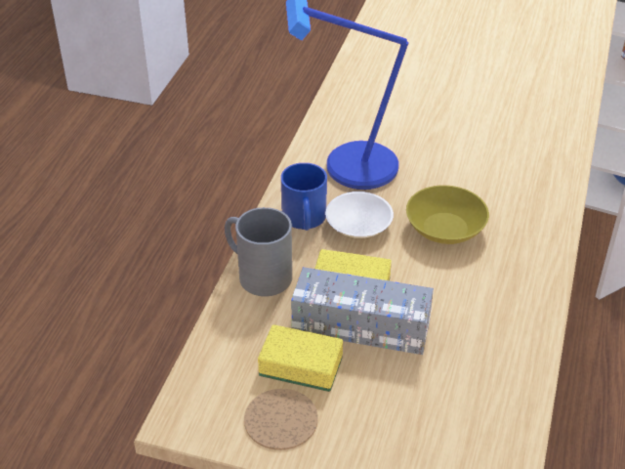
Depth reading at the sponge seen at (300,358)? 138cm
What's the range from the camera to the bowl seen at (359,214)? 166cm
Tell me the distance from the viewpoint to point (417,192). 165cm
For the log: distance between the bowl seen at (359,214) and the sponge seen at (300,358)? 35cm
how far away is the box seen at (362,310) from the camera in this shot 141cm
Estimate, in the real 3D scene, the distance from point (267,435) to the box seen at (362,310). 22cm
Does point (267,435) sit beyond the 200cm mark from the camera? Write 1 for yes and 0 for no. 0
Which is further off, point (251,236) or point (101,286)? Point (101,286)
